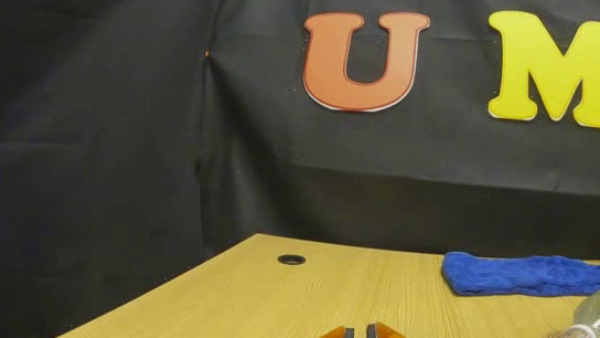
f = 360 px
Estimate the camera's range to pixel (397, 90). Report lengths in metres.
Around 0.736 m.
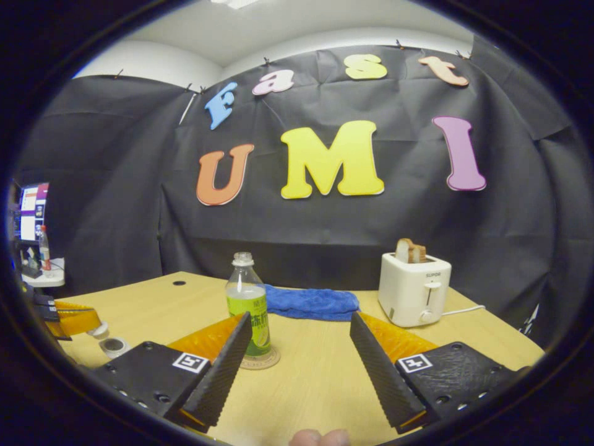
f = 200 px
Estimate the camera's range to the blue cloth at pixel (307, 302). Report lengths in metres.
Around 0.452 m.
